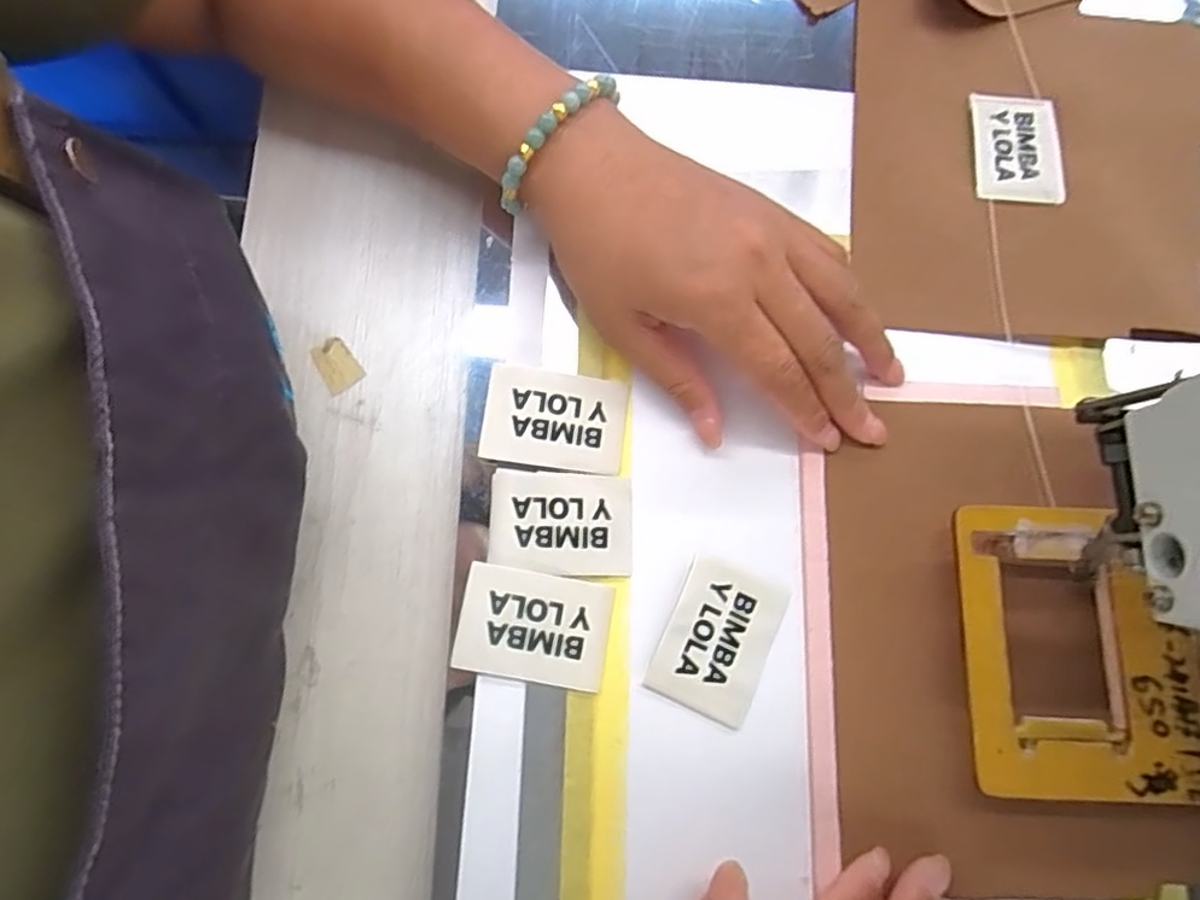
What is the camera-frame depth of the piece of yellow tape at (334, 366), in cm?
30.9
